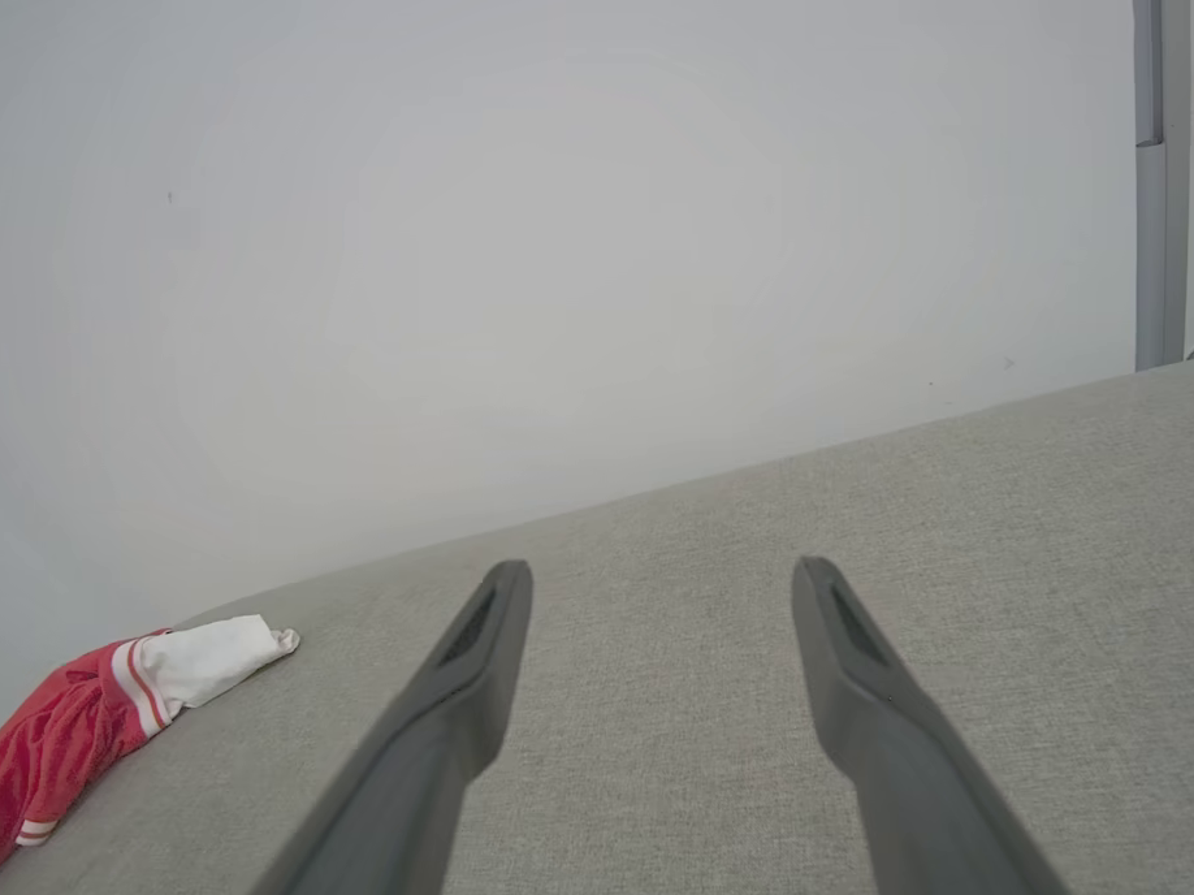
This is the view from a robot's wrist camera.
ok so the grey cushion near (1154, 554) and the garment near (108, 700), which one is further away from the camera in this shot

The garment

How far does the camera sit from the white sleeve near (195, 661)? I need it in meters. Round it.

0.44 meters

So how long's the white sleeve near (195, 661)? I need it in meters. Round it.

0.08 meters

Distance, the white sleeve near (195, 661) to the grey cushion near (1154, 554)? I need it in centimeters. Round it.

56 centimeters

